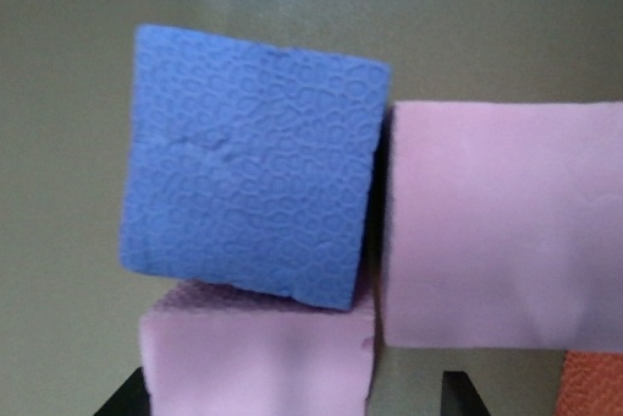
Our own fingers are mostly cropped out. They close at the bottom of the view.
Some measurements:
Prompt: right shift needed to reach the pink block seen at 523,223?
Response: Yes.

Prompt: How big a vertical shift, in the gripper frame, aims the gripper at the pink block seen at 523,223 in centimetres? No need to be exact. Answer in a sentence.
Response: You need 7 cm up.

